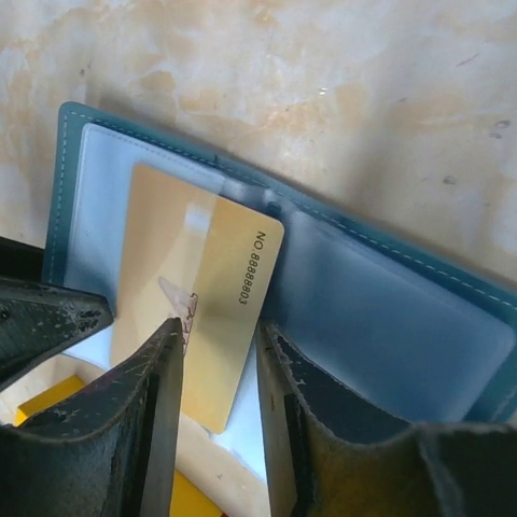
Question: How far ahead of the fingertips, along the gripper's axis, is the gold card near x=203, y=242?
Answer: Approximately 0.017 meters

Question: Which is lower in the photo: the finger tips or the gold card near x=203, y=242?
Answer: The finger tips

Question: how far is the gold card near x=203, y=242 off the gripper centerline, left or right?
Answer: 0.005 meters left

